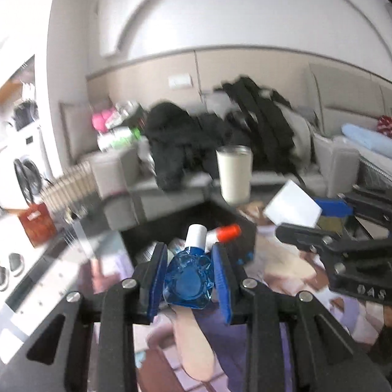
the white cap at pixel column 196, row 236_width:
1.3 cm
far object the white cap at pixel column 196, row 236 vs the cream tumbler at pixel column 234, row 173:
The cream tumbler
